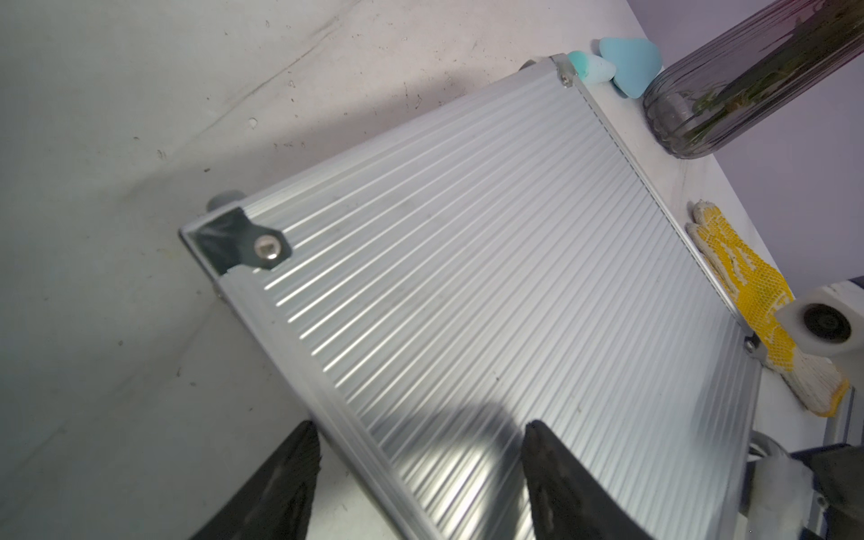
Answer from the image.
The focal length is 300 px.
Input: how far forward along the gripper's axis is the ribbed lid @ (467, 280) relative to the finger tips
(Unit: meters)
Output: The ribbed lid @ (467, 280): 0.029 meters.
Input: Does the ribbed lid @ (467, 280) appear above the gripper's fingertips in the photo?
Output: Yes.
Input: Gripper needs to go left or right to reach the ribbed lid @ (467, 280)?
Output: Right!
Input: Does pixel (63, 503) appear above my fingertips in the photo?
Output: No.
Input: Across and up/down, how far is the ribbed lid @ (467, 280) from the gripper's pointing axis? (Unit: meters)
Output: You'd move 0.014 meters right and 0.037 meters up.
